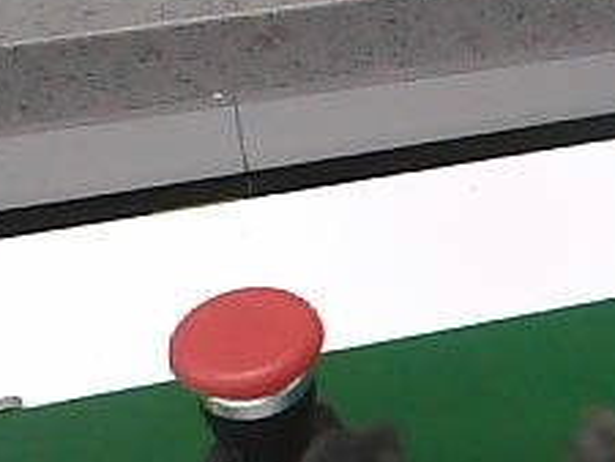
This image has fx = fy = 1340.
The real width of the red button near (247, 345) is roughly 35 mm.
